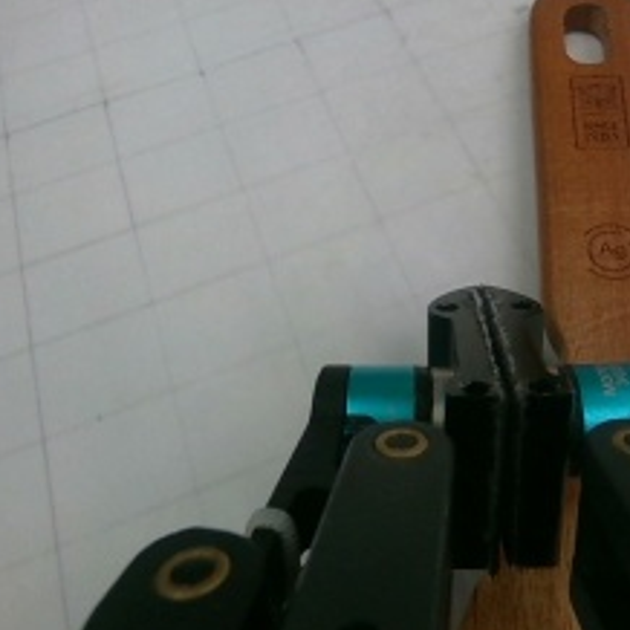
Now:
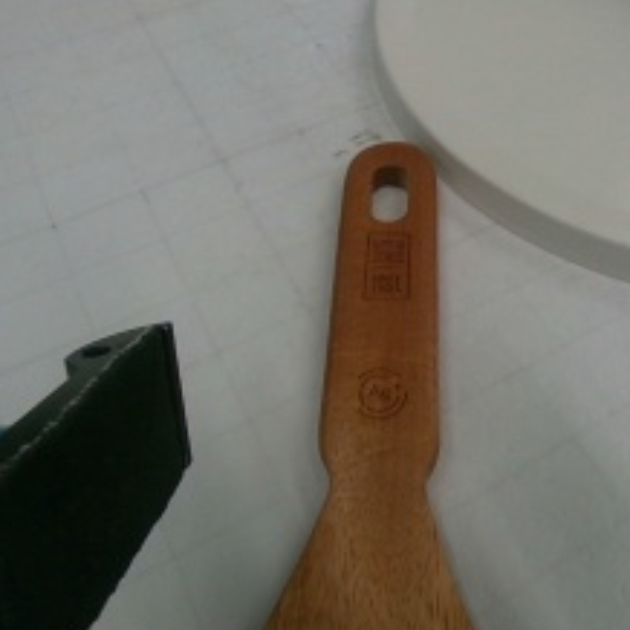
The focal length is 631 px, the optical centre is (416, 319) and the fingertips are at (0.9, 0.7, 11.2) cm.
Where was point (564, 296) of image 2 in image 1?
out of view
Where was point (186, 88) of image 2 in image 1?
out of view
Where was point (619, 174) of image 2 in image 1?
out of view
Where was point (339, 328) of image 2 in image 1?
[552, 180]
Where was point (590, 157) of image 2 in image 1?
out of view
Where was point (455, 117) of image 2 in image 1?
out of view
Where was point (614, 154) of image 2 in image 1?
out of view
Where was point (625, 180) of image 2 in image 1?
out of view
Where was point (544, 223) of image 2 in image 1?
out of view
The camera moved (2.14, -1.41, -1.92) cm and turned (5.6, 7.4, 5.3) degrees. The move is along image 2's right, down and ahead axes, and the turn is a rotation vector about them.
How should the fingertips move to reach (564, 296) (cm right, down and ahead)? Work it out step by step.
Same point in image 1: out of view, so can't triangulate
Depth ≈ 15.8 cm
Right of the camera = (x - centre x) · depth / focal length = (564 - 416) · 15.8 / 631 = 3.7 cm
Down from the camera = (y - centre y) · depth / focal length = (296 - 319) · 15.8 / 631 = -0.6 cm
From the fingertips = (right, down, depth) - fingertips = (3.7, -0.6, 15.8) - (0.9, 0.7, 11.2) = (2.8, -1.3, 4.6) cm
Between the fingers? no
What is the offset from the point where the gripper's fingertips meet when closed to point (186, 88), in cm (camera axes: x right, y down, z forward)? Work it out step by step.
Same point in image 1: out of view, so can't triangulate
Depth ≈ 19.7 cm
Right of the camera = (x - centre x) · depth / focal length = (186 - 416) · 19.7 / 631 = -7.2 cm
Down from the camera = (y - centre y) · depth / focal length = (88 - 319) · 19.7 / 631 = -7.2 cm
From the fingertips = (right, down, depth) - fingertips = (-7.2, -7.2, 19.7) - (0.9, 0.7, 11.2) = (-8.1, -7.9, 8.5) cm
Between the fingers? no
